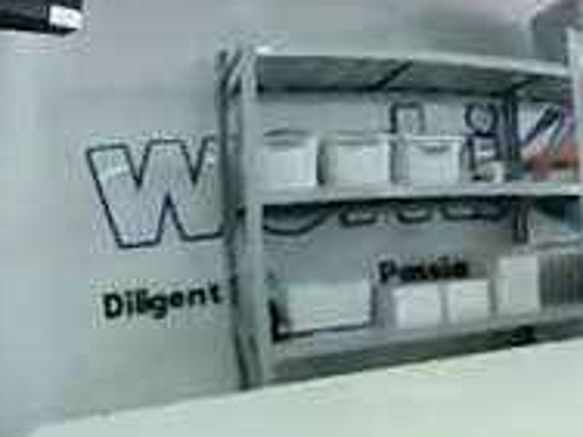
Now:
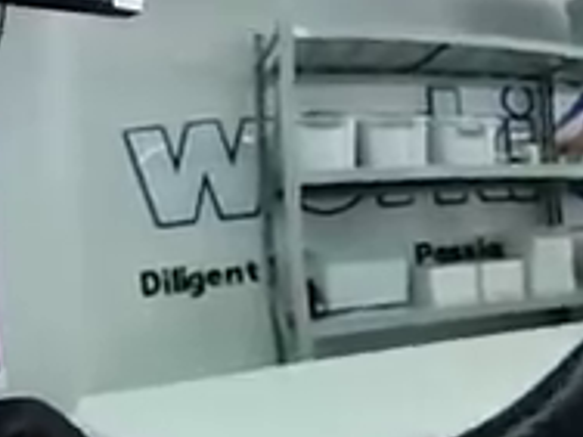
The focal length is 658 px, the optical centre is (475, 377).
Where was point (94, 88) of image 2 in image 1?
[58, 105]
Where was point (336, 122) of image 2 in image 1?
[298, 141]
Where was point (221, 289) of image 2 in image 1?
[184, 311]
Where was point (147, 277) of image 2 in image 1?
[109, 299]
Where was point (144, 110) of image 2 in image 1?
[106, 127]
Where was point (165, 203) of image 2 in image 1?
[127, 223]
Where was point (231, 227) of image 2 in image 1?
[193, 248]
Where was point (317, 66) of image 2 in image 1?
[280, 85]
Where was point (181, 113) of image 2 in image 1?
[143, 131]
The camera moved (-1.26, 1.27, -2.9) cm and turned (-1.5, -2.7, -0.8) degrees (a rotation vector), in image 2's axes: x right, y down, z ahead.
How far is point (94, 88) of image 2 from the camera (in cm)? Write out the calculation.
In image 1: (58, 105)
Lens distortion: too large to triangulate
Depth by eye ≈ 232.1 cm
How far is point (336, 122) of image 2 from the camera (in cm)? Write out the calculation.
In image 1: (298, 141)
Lens distortion: too large to triangulate
Depth by eye ≈ 245.5 cm
